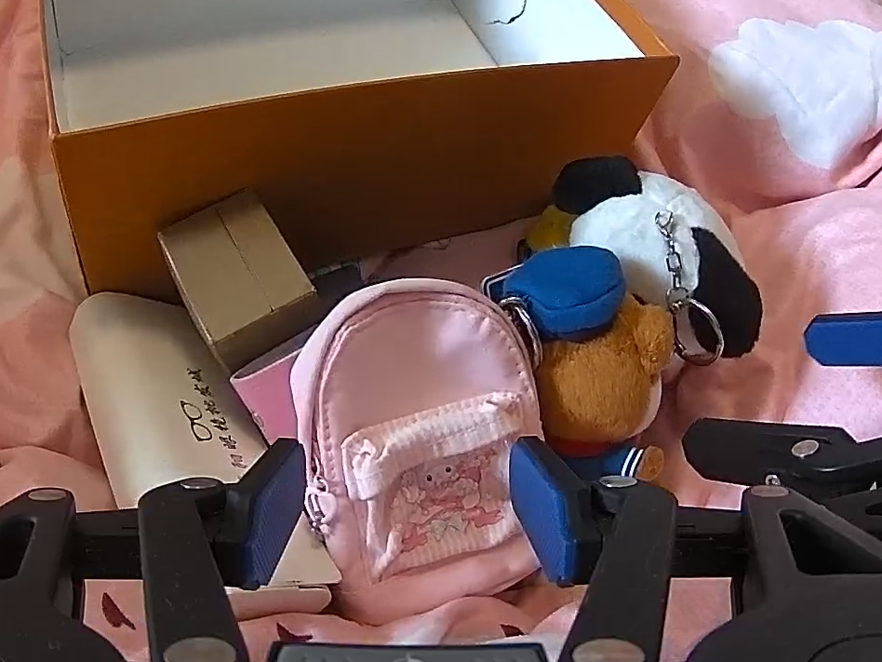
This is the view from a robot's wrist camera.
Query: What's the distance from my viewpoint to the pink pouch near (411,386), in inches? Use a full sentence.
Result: From where the picture was taken, the pink pouch near (411,386) is about 9in away.
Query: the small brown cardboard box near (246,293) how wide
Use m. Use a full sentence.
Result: Edge to edge, the small brown cardboard box near (246,293) spans 0.04m.
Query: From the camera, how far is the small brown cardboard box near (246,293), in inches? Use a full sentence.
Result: The small brown cardboard box near (246,293) lies at roughly 10in from the camera.
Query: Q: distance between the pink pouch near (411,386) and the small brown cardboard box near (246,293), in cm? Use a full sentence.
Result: From the pink pouch near (411,386) to the small brown cardboard box near (246,293) it is 7cm.
